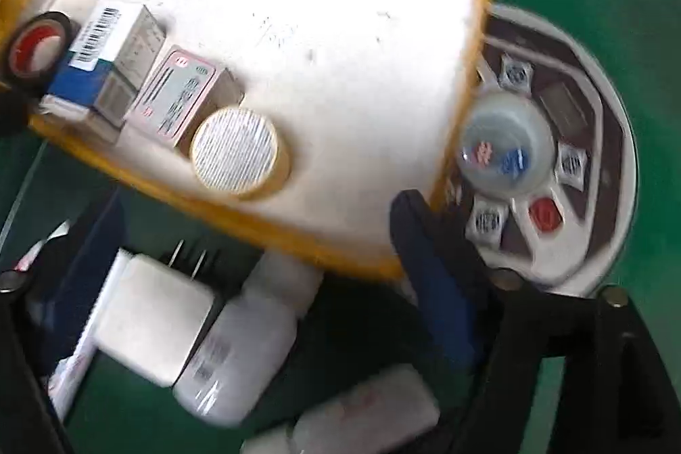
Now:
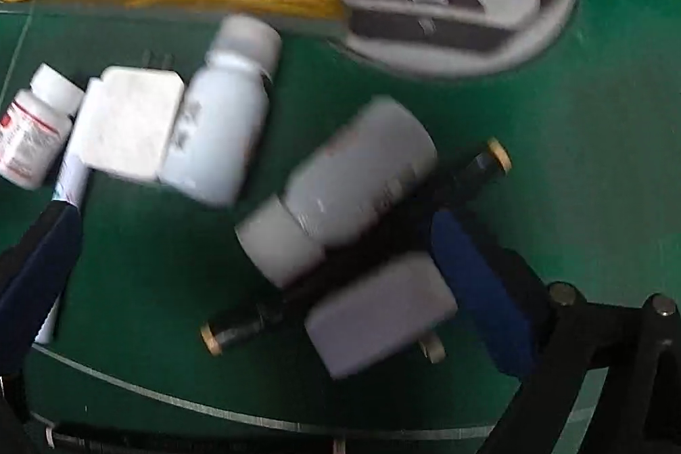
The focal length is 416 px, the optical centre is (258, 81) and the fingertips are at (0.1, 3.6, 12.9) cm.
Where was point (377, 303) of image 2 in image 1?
out of view
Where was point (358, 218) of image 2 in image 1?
out of view
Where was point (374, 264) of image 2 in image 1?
out of view
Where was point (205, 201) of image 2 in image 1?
[215, 422]
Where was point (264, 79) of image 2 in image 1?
[297, 321]
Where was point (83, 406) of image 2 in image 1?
out of view
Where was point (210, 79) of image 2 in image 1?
[243, 319]
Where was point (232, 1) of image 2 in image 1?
[284, 236]
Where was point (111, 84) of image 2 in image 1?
[137, 279]
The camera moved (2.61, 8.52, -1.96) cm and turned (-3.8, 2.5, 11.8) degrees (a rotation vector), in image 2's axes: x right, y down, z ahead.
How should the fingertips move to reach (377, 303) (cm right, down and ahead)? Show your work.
In image 1: out of view, so can't triangulate
Depth ≈ 11.7 cm
Right of the camera ≈ 3.9 cm
Down from the camera ≈ 7.2 cm
Offset = (right, down, depth) - fingertips = (3.9, 7.2, 11.7) - (0.1, 3.6, 12.9) = (3.8, 3.6, -1.2) cm
Would the fingertips close on that exact spot? no
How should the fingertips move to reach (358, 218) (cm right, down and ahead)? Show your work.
In image 1: out of view, so can't triangulate
Depth ≈ 14.0 cm
Right of the camera ≈ 3.6 cm
Down from the camera ≈ 4.9 cm
Offset = (right, down, depth) - fingertips = (3.6, 4.9, 14.0) - (0.1, 3.6, 12.9) = (3.5, 1.3, 1.1) cm
Would the fingertips close on that exact spot? maybe
